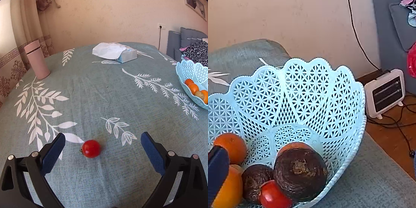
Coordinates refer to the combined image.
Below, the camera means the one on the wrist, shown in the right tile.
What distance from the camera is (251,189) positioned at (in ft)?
0.61

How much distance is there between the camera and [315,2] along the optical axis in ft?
4.44

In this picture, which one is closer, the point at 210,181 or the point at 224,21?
the point at 210,181

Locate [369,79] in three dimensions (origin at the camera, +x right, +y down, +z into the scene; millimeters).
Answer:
(439, -183, 1733)

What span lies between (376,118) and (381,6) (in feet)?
2.48

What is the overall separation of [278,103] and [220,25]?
3.624 ft

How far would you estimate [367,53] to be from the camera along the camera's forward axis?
166.0 cm

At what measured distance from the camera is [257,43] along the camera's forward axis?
1.885ft

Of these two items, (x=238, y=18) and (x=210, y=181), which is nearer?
(x=210, y=181)

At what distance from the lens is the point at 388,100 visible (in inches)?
54.53

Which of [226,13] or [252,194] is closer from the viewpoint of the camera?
[252,194]

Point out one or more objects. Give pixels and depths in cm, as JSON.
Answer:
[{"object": "red tomato", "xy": [274, 196], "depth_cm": 16.7}, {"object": "big dark fruit", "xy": [300, 174], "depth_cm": 16.1}, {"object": "small heater", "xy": [385, 92], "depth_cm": 135.3}]

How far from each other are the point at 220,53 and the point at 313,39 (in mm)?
967

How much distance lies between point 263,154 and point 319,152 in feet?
0.22

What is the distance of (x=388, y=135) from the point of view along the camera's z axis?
1.25m

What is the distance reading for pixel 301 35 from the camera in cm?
141.0

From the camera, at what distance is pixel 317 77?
0.879ft

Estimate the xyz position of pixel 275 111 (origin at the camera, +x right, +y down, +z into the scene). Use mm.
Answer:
(-47, 10, 294)
